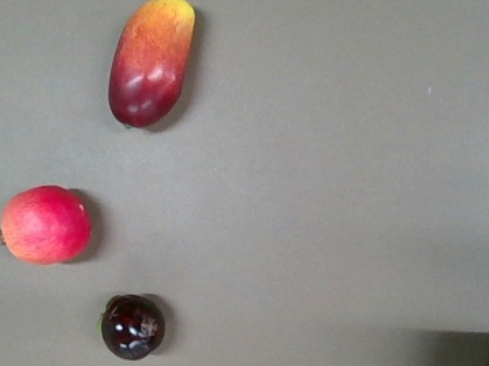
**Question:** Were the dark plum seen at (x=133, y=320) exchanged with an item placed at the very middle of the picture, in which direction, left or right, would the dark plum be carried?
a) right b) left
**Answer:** a)

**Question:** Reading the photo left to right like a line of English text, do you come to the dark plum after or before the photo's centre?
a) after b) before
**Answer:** b)

